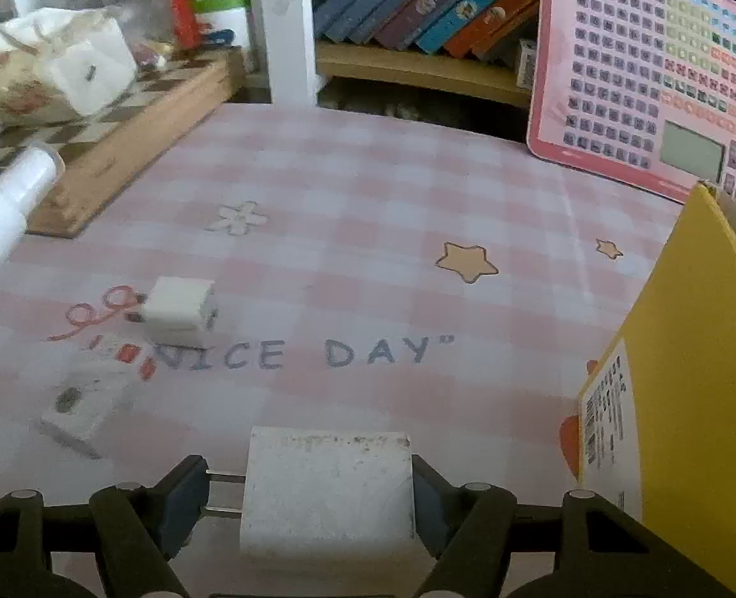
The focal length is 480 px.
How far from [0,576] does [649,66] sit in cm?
47.7

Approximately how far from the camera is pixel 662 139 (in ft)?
1.127

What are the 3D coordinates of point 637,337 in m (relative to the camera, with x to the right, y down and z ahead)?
(0.100, 0.011, 0.157)

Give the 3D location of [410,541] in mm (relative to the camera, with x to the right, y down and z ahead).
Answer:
(13, 63, 113)

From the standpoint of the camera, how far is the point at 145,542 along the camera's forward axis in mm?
65

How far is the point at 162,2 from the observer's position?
39.8cm

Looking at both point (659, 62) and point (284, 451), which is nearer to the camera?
point (284, 451)

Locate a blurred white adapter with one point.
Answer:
(87, 406)

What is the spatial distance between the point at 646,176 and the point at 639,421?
0.305 meters

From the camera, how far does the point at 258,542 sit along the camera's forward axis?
0.357 feet

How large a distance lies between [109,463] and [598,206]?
1.172ft

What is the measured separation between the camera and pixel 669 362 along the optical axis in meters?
0.128

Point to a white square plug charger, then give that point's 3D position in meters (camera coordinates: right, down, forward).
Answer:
(328, 498), at (-0.010, 0.052, 0.118)

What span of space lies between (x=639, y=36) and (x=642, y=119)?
0.075 m

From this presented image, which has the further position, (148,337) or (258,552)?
(148,337)

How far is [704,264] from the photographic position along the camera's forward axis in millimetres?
116

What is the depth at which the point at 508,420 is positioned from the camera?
19.8 centimetres

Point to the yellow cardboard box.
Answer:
[713,360]

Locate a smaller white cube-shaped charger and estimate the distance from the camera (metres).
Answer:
[180, 308], 0.198 metres

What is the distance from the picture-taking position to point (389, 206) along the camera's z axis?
1.005ft

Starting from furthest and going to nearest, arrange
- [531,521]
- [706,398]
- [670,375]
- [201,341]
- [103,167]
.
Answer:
1. [103,167]
2. [201,341]
3. [670,375]
4. [706,398]
5. [531,521]
